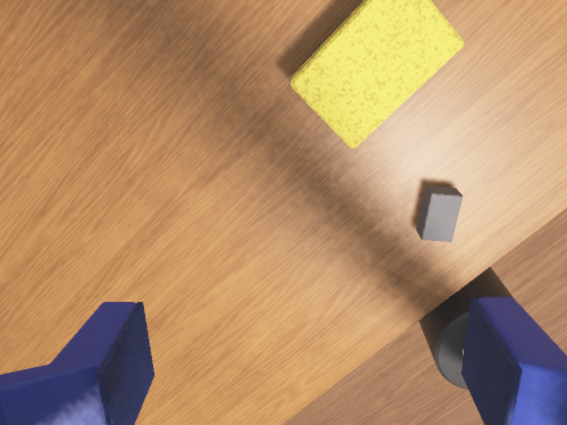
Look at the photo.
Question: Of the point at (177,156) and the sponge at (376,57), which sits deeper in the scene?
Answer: The point at (177,156), by depth.

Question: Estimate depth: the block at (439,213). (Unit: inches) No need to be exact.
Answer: Estimated at 16 inches.

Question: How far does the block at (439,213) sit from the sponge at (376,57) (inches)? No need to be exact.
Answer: approx 5 inches

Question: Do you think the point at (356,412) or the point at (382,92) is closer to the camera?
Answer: The point at (382,92) is the nearer one.

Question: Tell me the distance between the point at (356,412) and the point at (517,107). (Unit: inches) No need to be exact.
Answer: 44 inches

